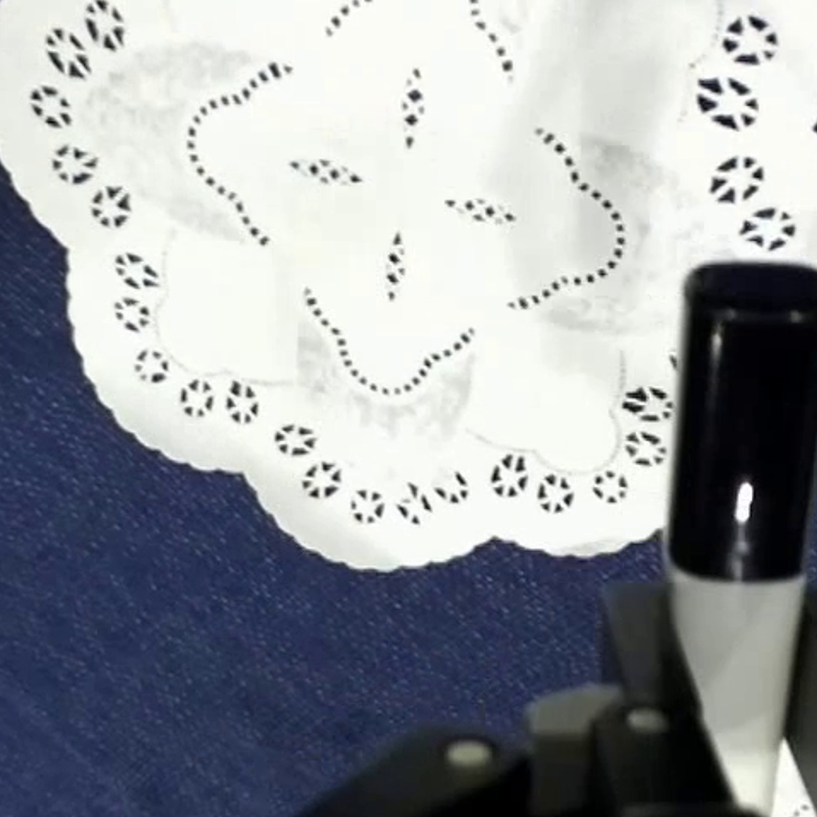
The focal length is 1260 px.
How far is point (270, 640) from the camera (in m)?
0.455
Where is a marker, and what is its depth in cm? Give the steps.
Pixel: (763, 308)
Edge pixels: (667, 531), (805, 542)
Size in pixels = √((805 − 667)² + (542 − 531)²) = 138 px
Physical size ≈ 1.7 cm
Distance = focal length × physical size / size in pixels = 1260 × 1.7 / 138 = 15.5 cm
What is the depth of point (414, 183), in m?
0.349
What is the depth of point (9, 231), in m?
0.380
